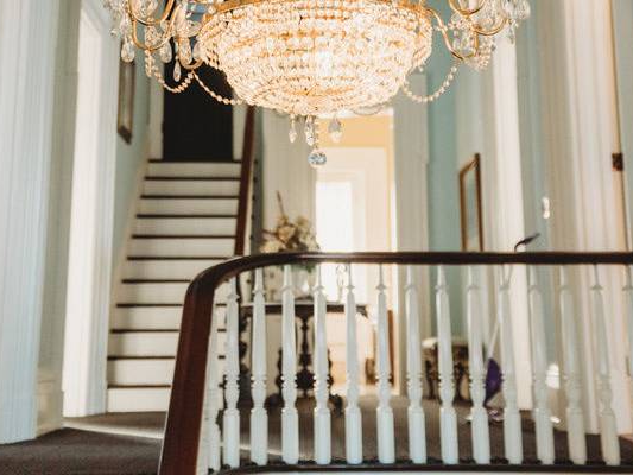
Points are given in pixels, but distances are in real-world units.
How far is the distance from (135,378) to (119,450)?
2.03 m

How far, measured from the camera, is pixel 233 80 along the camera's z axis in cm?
281

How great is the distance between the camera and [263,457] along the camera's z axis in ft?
9.64

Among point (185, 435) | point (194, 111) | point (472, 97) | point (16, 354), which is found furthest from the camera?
point (194, 111)

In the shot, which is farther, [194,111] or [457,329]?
[194,111]

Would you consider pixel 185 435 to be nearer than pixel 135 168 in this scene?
Yes

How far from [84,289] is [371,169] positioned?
576 centimetres

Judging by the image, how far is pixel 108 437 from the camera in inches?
147

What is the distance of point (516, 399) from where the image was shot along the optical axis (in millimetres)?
3012

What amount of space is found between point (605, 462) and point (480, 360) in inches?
25.9

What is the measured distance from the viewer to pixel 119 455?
317cm

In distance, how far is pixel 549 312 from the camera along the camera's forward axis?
4328 mm

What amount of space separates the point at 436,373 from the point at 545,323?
1.45 m

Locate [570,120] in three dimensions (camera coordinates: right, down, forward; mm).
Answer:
(1401, -645, 3943)

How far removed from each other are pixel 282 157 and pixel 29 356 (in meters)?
3.68

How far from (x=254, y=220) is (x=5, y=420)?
12.5 feet

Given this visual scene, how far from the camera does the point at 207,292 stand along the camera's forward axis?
6.50ft

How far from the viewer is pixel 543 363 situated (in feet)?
9.91

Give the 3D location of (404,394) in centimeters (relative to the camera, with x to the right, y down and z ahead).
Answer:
(79, 142, 643)

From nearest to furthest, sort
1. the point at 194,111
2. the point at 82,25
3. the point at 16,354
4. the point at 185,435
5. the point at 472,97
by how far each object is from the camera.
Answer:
the point at 185,435
the point at 16,354
the point at 82,25
the point at 472,97
the point at 194,111

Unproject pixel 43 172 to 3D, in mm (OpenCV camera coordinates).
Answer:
(-1513, -359, 3906)

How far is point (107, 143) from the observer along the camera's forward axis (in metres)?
5.32

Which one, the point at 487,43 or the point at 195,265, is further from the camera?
the point at 195,265
